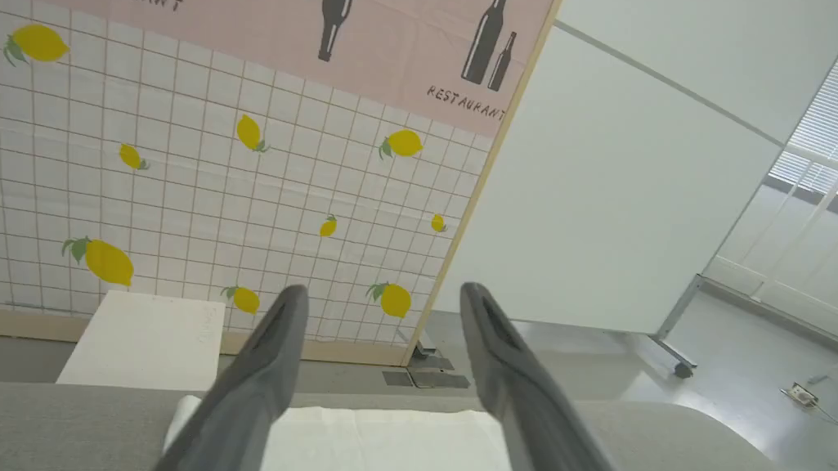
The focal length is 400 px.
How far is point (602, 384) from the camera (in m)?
1.374
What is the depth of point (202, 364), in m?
0.668
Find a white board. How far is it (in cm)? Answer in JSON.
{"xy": [629, 169], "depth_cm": 114.6}
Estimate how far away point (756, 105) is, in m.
1.153
